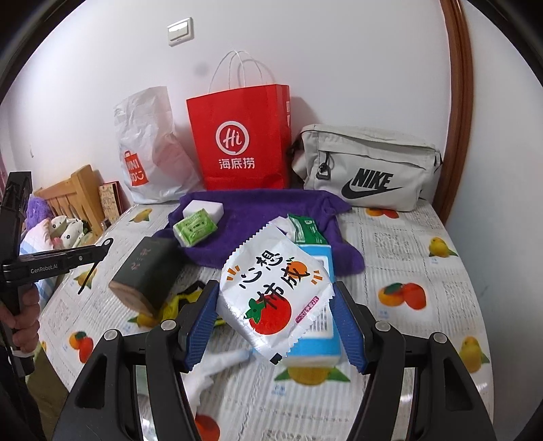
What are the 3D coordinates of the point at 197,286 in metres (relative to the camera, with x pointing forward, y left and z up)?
(0.281, 0.113, -0.080)

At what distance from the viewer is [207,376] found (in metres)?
0.180

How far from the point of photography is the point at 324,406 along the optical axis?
0.544 feet

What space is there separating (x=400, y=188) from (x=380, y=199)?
5.5 cm

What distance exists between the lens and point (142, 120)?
0.381m

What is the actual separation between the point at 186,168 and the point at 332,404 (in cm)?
58.9

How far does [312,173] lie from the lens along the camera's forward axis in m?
0.471

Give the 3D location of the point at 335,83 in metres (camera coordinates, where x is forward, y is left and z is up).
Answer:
(0.427, -0.154, 0.381)

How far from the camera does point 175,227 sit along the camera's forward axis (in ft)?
1.205

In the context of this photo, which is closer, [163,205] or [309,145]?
[309,145]

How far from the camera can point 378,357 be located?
58mm

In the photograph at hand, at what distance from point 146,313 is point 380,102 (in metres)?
0.691

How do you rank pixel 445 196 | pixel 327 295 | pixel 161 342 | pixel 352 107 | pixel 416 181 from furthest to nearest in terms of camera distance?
pixel 445 196 → pixel 352 107 → pixel 416 181 → pixel 327 295 → pixel 161 342

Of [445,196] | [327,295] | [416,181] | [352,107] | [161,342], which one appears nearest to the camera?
[161,342]

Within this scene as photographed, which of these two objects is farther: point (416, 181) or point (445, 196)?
point (445, 196)

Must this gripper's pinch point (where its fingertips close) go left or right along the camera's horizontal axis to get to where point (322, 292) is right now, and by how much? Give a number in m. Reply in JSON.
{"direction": "right", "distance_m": 0.024}

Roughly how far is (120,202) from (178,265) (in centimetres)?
74.8

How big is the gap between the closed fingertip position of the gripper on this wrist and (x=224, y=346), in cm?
17.0

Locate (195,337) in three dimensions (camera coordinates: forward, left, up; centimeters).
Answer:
(7.1, 3.2, -4.2)

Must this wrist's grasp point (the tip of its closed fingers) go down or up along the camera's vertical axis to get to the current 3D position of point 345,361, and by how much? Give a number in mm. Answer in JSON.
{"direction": "down", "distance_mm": 122}

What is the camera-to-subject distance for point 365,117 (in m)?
0.465

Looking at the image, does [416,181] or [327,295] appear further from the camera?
[416,181]

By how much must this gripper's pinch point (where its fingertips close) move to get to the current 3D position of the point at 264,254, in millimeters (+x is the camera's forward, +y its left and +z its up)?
(-12, 8, 23)

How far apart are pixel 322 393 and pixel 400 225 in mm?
371

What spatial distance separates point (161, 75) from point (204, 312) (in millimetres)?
731

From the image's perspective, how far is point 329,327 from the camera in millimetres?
195

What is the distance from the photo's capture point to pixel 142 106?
359 mm
